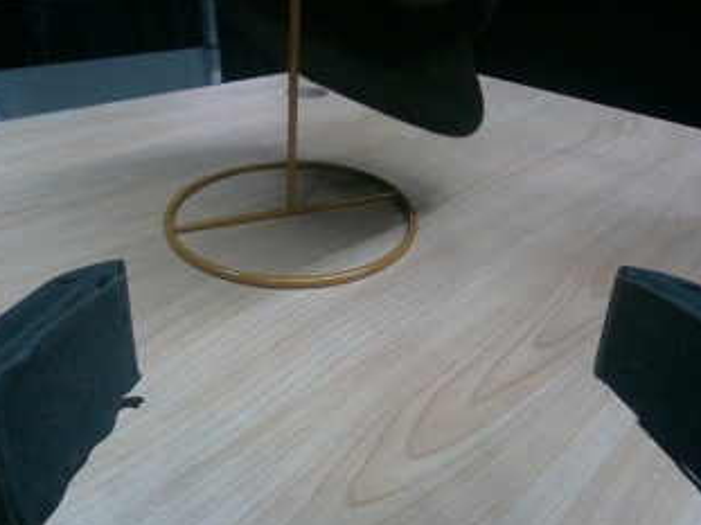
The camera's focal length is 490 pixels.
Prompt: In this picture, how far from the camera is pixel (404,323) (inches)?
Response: Maybe 9.3 inches.

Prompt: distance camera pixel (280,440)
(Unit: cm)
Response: I'd say 17.8 centimetres.

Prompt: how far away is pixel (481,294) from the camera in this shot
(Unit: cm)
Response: It's roughly 26.0 centimetres from the lens.

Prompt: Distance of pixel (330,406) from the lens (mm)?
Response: 192 millimetres.

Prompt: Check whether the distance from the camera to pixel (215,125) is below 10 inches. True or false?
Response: false

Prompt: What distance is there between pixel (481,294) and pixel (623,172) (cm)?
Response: Estimated: 23.4 centimetres.

